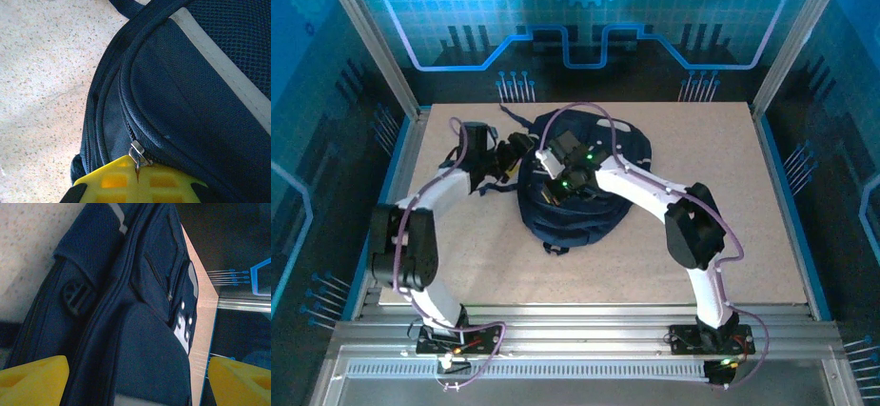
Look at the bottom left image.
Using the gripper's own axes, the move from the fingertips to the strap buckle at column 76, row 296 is 5.5 cm to the left, 1.2 cm up and 6.5 cm forward.
